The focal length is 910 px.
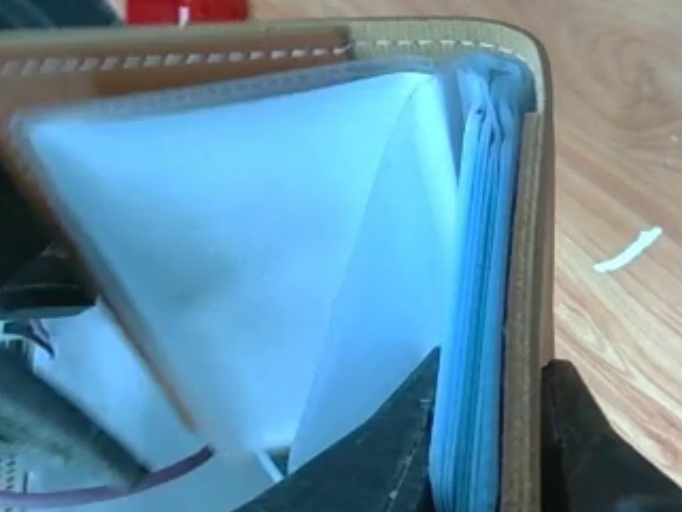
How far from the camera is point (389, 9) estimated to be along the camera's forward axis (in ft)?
1.342

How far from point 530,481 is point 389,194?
0.211 ft

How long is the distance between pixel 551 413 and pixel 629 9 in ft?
0.727

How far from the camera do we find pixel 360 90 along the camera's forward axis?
0.133 meters

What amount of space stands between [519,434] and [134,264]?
0.093m

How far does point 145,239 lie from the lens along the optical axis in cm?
16.4

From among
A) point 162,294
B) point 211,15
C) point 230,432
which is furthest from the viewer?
point 211,15

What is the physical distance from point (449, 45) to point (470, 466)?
2.30 inches

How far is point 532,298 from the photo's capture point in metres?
0.101

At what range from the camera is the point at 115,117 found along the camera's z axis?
143 millimetres

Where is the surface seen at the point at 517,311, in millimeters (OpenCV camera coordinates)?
(20, 6, 100)

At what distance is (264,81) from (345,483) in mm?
65

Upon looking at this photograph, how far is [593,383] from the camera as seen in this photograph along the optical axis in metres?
0.319

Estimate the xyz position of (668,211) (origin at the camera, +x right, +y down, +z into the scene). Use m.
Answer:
(0.107, -0.015, 0.284)

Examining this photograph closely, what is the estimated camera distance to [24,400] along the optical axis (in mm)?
145

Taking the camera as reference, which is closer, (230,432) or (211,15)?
(230,432)

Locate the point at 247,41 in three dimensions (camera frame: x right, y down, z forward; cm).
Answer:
(-1.2, -2.9, 13.0)

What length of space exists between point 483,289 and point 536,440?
18 mm

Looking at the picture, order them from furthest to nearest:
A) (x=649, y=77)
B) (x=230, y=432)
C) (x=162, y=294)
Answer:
(x=649, y=77) → (x=230, y=432) → (x=162, y=294)

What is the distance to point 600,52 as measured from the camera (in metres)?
0.304

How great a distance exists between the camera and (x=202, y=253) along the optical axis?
16.6 centimetres
